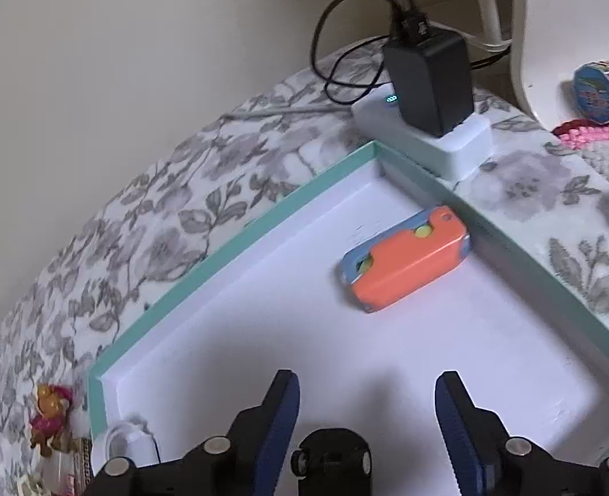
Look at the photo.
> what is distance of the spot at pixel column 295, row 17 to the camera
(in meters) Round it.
0.43 m.
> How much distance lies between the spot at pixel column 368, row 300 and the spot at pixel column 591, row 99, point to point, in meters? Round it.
0.26 m.
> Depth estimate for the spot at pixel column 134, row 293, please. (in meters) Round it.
0.32 m.
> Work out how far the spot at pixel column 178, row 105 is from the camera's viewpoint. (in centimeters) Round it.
46 cm.
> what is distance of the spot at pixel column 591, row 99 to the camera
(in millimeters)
208 mm.
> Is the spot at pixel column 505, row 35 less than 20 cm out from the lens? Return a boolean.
False
